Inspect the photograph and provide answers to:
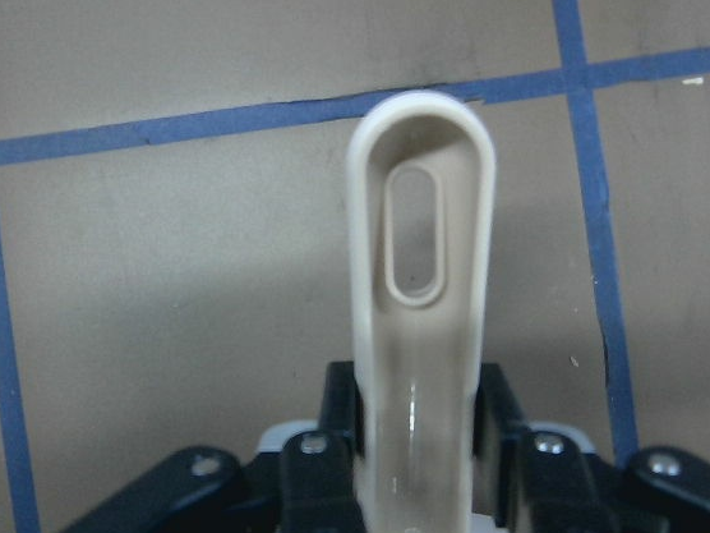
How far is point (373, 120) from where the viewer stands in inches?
4.92

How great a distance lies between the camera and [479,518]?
18.8 centimetres

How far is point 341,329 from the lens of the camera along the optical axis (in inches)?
9.30

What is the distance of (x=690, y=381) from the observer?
0.226m

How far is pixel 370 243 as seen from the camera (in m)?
0.139

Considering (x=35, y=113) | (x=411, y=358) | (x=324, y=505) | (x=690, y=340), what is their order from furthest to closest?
1. (x=35, y=113)
2. (x=690, y=340)
3. (x=411, y=358)
4. (x=324, y=505)

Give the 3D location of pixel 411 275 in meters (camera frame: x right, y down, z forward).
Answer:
(0.023, 0.004, 0.237)

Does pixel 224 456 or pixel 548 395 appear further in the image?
pixel 548 395

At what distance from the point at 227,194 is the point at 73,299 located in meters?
0.076

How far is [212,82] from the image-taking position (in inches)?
9.65

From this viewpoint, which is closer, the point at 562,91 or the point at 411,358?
the point at 411,358

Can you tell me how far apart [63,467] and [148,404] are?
4.3cm

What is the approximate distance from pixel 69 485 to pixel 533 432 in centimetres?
20.4

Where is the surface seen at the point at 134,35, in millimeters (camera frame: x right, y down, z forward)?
(-92, -97, 249)

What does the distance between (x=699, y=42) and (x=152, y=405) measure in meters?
0.262

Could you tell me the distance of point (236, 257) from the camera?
0.788ft

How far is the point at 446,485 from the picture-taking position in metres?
0.165

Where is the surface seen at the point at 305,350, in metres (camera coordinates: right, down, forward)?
(-0.020, 0.034, 0.237)

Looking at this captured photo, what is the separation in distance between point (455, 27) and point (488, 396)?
0.164m

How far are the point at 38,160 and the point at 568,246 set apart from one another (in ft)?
0.719

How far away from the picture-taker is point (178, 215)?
9.56 inches

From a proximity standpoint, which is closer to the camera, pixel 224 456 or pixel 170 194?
pixel 224 456

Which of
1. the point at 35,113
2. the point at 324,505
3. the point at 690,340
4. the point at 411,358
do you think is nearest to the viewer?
the point at 324,505
